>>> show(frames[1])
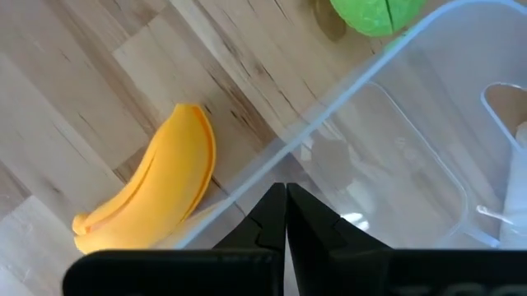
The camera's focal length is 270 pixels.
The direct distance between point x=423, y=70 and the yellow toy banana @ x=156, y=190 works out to 16.2 centimetres.
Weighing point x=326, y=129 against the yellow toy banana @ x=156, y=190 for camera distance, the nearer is the yellow toy banana @ x=156, y=190.
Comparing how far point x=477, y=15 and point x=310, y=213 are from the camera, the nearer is point x=310, y=213.
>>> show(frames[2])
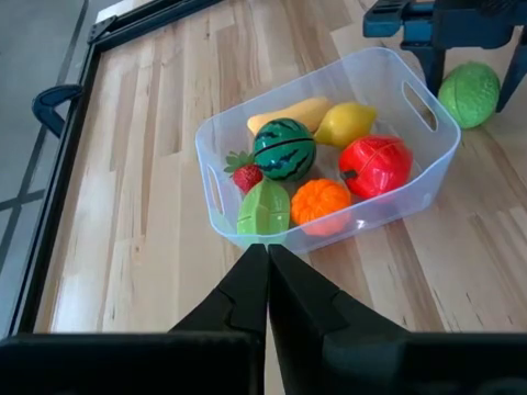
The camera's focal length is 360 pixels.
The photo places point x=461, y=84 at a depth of 32.6 centimetres.
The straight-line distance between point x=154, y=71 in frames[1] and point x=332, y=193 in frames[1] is 12.6 centimetres.
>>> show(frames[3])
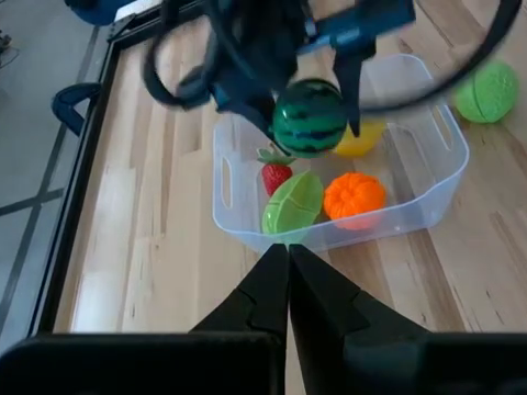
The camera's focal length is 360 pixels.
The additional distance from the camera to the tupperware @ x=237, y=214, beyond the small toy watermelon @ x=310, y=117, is 10.9 centimetres.
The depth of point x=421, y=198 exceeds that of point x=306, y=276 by 18.5 centimetres.
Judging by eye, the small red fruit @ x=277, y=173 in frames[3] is 37.1 centimetres from the camera.
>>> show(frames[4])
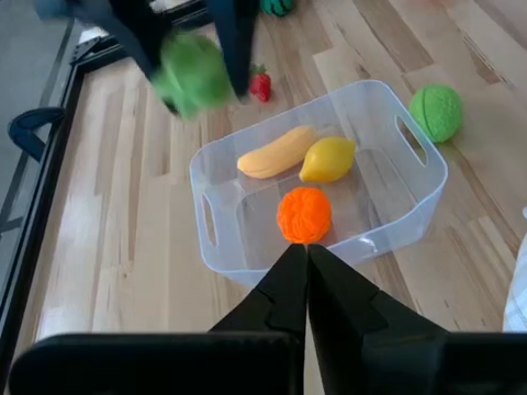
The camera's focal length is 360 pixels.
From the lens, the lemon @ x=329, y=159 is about 35.5 centimetres away.
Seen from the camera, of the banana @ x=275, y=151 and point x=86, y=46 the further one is point x=86, y=46.
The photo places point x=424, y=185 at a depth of 33.0 centimetres.
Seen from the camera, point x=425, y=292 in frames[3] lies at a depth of 27.7 centimetres.
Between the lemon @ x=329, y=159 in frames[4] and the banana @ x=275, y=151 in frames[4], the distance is 5.9 centimetres.
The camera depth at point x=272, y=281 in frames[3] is 7.7 centimetres.
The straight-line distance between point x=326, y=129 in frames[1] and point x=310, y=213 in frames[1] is 9.0 centimetres.
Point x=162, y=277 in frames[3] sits 38.7 centimetres from the camera.
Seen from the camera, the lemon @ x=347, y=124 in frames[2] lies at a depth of 34.7 centimetres.
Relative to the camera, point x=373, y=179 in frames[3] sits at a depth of 32.7 centimetres.
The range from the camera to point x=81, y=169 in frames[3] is 52.5 centimetres.
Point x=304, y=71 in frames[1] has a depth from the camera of 15.3 centimetres.
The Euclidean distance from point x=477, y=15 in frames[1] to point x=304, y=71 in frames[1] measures 10.6 centimetres.
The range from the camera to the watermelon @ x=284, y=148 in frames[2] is 33.5 centimetres.
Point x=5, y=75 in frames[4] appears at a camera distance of 298.7 centimetres.
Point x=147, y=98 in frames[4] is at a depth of 56.9 centimetres.
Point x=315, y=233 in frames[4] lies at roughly 32.2 centimetres from the camera.
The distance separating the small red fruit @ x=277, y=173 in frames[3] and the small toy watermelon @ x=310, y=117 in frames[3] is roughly 12.3 centimetres.
